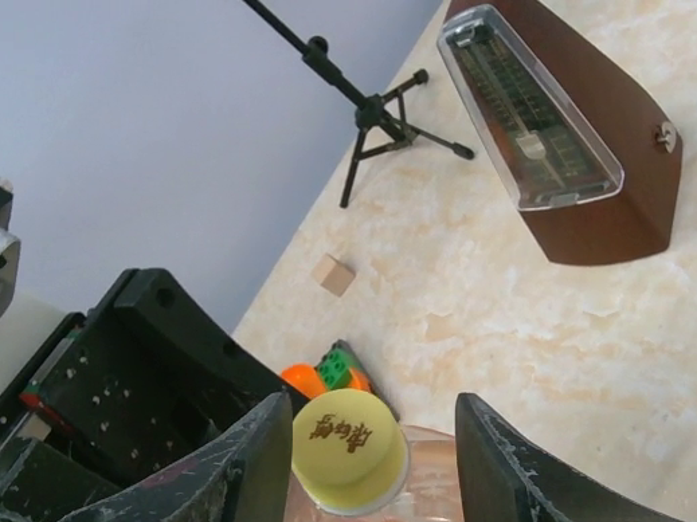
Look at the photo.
In this shot, the vertical image direction of the yellow cap @ (x=352, y=452) with respect to the brown metronome @ (x=572, y=126) is down.
Since the brown metronome @ (x=572, y=126) won't move, the yellow cap @ (x=352, y=452) must go to the right in the image to meet it.
the depth move for the brown metronome @ (x=572, y=126) to reach the yellow cap @ (x=352, y=452), relative to the camera, is closer
